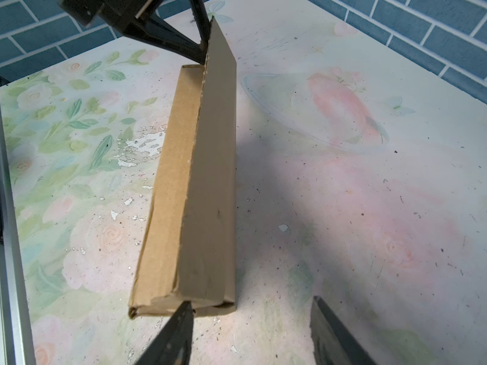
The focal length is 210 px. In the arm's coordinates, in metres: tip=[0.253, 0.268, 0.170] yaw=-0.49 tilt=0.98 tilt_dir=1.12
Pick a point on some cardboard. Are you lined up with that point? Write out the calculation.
Cardboard: pixel (186, 269)
Where the gripper would land if lowered straight down: (254, 312)
Error right in the picture ≈ -0.029 m
Error up in the picture ≈ 0.015 m
Picture right, in the arm's axes = (cos(yaw), sin(yaw)) = (cos(-0.49), sin(-0.49)) = (0.882, -0.471)
Picture up, in the arm's axes = (-sin(yaw), cos(yaw)) = (0.471, 0.882)
Move = error right × picture right + error up × picture up = -0.029 × (0.882, -0.471) + 0.015 × (0.471, 0.882) = (-0.019, 0.027) m
Target = tip + move = (0.253, 0.268) + (-0.019, 0.027) = (0.234, 0.295) m
Length of the move = √((-0.019)² + 0.027²) = 0.033 m
Lined up (within 0.02 m)? 0.033 ≥ 0.02, so no
